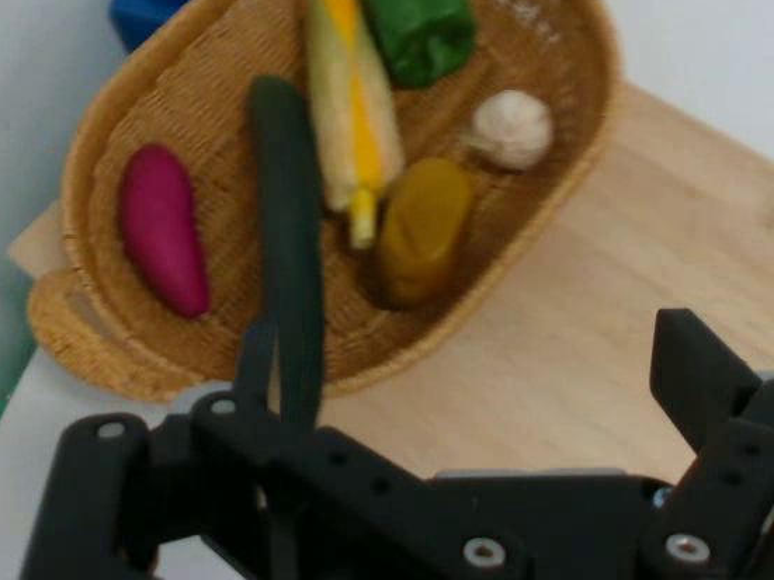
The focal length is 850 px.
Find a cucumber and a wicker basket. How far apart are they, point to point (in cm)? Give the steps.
Cucumber: at (288, 183), depth ~ 49.5 cm
Wicker basket: at (547, 38), depth ~ 57.4 cm
Offset in the image plane ~ 19.9 cm
Depth offset = 57.4 - 49.5 = 7.9 cm
Straight-line distance = sqrt(offset in the image plane**2 + depth offset**2) = sqrt(19.9**2 + 7.9**2) = 21.4 cm
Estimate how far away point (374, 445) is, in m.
0.49
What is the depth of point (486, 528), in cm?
9.6
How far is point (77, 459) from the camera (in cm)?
12.1
